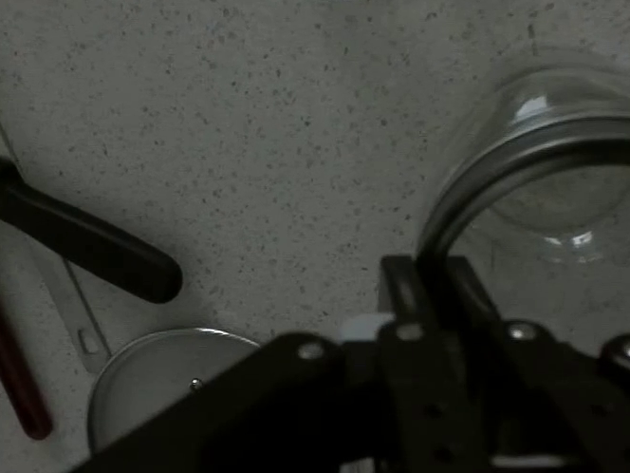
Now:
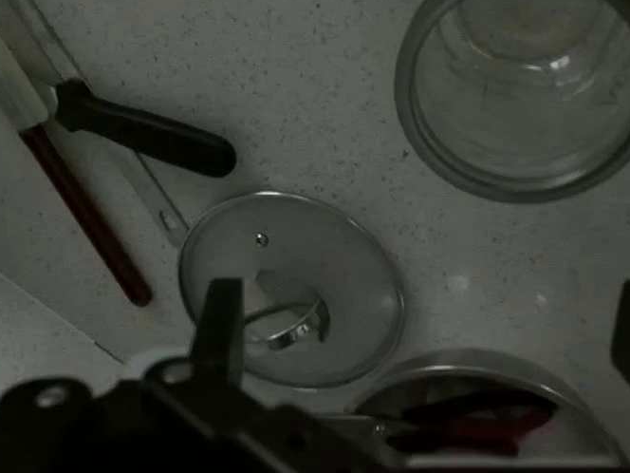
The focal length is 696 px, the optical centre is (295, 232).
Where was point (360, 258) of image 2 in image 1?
hidden
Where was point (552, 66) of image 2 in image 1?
[574, 241]
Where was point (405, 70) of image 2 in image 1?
[435, 240]
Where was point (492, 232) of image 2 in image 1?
hidden
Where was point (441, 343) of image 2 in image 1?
out of view
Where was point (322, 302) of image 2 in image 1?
hidden
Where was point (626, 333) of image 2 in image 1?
on the gripper
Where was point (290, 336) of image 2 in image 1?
out of view
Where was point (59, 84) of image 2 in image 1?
out of view
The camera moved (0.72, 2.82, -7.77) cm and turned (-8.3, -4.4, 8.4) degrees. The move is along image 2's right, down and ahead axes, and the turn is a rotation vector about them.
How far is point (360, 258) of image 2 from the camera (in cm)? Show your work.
Same point in image 1: hidden, so can't triangulate
Depth by eye ≈ 48.0 cm
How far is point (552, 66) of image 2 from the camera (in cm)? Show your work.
Same point in image 1: (574, 241)
Lens distortion: small
With the camera's turn undone = (574, 241) rotated by (8.3, 4.4, -8.4) degrees = (633, 91)
Shift in x = 633 - 552 = 81 px
Pixels from centre = 633 - 295 = 338 px
Depth = (focal length * move right - pixels from centre * move ahead) / shift = (696 * 0.72 - 338 * (-7.77)) / 81 = (501.12 - (-2626.26)) / 81 = 3127.38 / 81 = 38.6 cm
